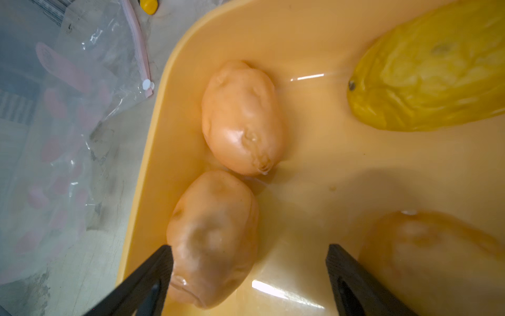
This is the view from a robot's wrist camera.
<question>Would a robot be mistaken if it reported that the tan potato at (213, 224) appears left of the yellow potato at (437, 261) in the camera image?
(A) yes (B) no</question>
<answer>B</answer>
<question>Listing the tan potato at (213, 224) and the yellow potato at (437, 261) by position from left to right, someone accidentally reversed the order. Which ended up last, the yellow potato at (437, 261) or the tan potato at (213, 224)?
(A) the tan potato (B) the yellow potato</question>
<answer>A</answer>
